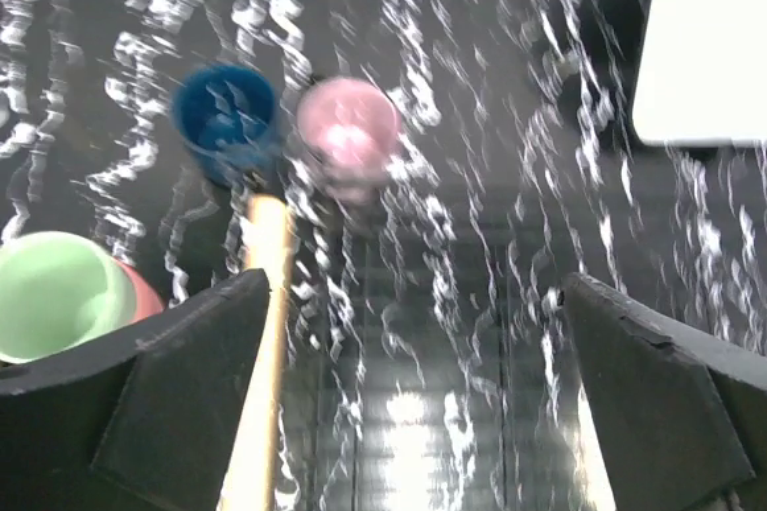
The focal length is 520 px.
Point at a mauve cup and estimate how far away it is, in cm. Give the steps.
Position in the image: (347, 120)
Opposite edges: (349, 78), (349, 204)
Size in pixels = 204 − 78 = 126 px
Actual size ≈ 12.3 cm
Depth = focal length × actual size / size in pixels = 520 × 12.3 / 126 = 50.8 cm
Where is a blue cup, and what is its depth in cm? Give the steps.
Position in the image: (225, 107)
Opposite edges: (205, 69), (256, 172)
Size in pixels = √((256 − 205)² + (172 − 69)²) = 115 px
Actual size ≈ 9.7 cm
Depth = focal length × actual size / size in pixels = 520 × 9.7 / 115 = 43.9 cm
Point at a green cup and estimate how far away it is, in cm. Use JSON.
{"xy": [66, 293], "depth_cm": 36.5}
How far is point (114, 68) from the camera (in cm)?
50.7
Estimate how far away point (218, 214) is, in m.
0.481
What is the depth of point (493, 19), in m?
0.610
